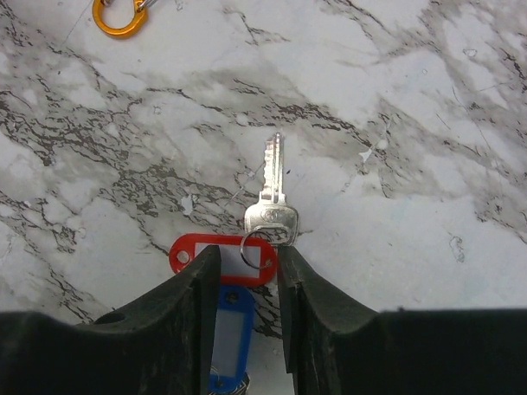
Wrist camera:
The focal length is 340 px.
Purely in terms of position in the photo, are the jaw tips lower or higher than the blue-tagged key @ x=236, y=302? The jaw tips are higher in the photo.
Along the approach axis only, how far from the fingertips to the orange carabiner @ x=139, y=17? It's 8.5cm.
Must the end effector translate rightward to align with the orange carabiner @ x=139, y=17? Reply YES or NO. NO
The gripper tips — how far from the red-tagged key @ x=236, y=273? roughly 1.3cm
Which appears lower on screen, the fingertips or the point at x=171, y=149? The fingertips are lower in the camera image.
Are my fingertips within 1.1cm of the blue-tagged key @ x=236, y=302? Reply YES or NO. NO
